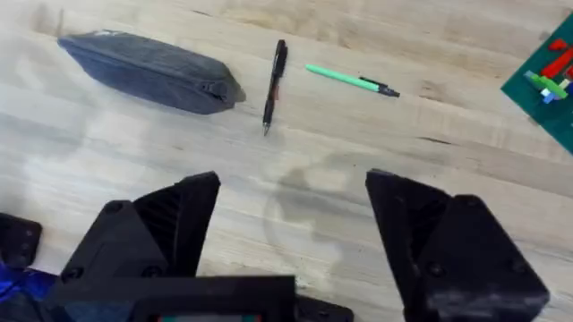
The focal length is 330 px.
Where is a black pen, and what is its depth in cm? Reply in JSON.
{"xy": [281, 53], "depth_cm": 49.1}
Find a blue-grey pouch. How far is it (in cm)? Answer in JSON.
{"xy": [167, 75], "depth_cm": 41.8}
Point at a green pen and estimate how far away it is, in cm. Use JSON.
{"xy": [364, 83], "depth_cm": 48.6}
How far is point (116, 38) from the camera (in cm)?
43.8
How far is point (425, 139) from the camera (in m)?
0.490
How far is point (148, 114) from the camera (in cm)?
50.5
